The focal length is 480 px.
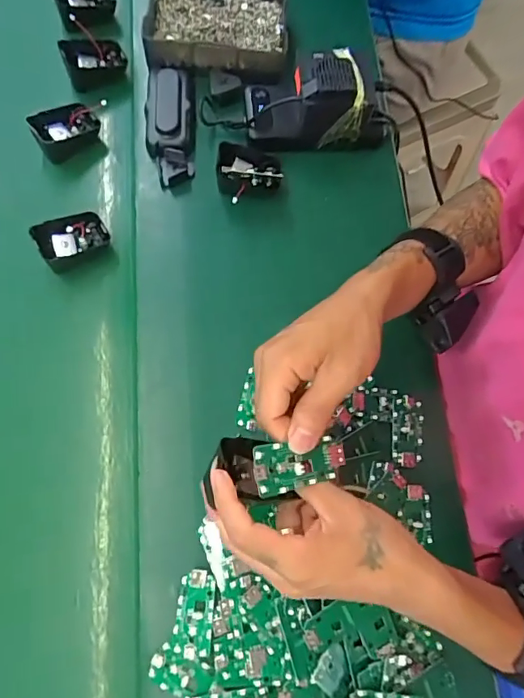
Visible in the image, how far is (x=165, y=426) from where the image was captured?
448 millimetres

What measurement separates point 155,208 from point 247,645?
418 millimetres

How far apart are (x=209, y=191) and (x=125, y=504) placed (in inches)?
13.03

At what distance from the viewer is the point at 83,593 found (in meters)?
0.618

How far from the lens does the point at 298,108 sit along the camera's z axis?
19.57 inches

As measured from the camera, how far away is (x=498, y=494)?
394mm

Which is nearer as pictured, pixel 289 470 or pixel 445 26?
pixel 289 470

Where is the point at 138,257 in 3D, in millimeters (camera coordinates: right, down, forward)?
(-127, -94, 496)

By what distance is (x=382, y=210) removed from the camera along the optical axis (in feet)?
1.773

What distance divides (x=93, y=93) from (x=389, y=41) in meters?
0.444

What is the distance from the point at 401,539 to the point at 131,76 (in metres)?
0.561

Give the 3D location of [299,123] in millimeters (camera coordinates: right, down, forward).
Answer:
(39, -239, 511)

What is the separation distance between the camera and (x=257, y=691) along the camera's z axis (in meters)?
0.385

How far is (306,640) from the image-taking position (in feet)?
1.251

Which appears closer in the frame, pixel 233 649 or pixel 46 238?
pixel 233 649

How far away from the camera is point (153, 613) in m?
0.404

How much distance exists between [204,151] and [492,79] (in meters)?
0.687

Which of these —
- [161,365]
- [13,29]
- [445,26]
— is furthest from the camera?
[13,29]

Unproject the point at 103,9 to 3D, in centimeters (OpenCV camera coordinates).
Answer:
(-19.2, -41.0, 58.1)

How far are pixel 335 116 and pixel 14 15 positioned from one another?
970 mm

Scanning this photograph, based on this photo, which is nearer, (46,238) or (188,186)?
(46,238)

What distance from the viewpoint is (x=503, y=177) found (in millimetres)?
403

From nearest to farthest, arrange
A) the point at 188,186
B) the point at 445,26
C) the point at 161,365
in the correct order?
1. the point at 161,365
2. the point at 188,186
3. the point at 445,26
